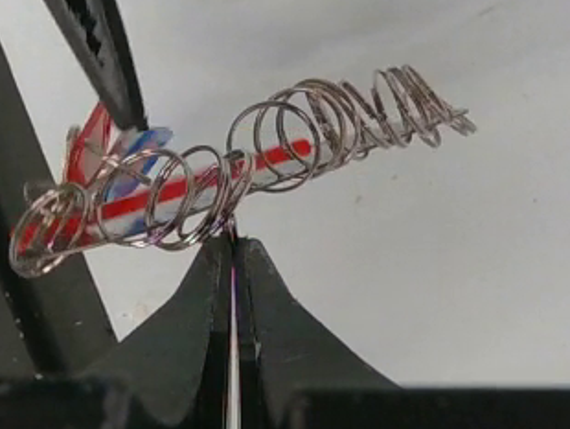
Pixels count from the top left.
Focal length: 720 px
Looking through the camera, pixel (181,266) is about 35.3 cm away.
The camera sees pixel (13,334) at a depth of 34.9 cm.
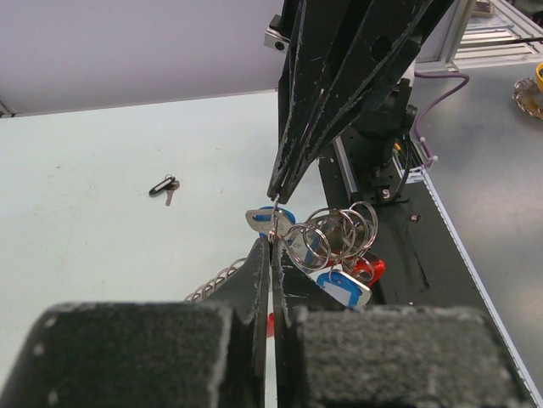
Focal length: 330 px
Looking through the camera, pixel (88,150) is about 62.8 cm away.
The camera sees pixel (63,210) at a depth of 53.8 cm.
